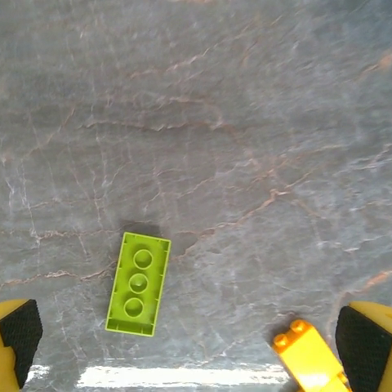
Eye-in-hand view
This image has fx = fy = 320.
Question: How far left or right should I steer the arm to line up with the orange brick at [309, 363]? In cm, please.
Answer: 8.4 cm to the right

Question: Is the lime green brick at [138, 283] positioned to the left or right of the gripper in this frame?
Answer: left

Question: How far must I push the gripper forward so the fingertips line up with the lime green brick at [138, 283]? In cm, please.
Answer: 9.8 cm

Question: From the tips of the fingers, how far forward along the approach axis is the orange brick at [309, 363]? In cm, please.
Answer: 8.0 cm

